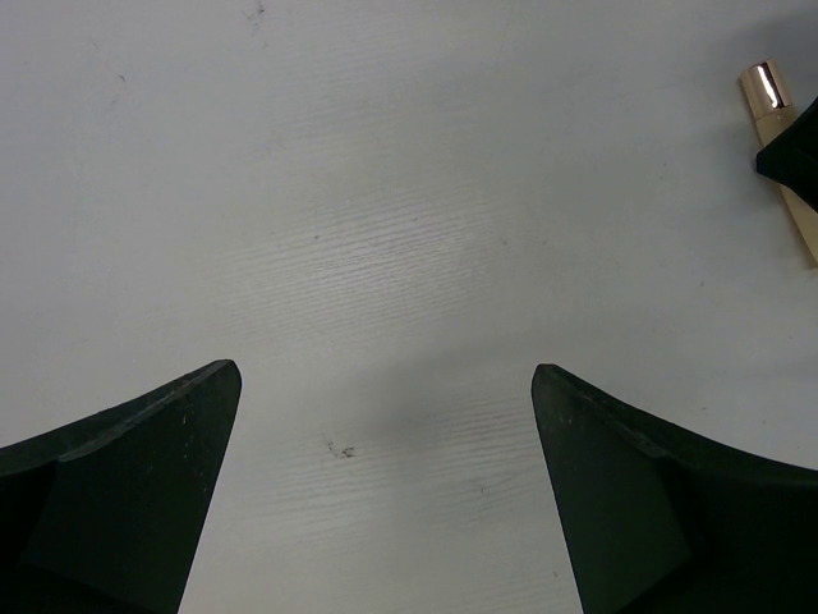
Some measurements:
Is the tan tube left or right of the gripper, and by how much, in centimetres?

21.1 centimetres right

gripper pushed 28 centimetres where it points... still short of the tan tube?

no

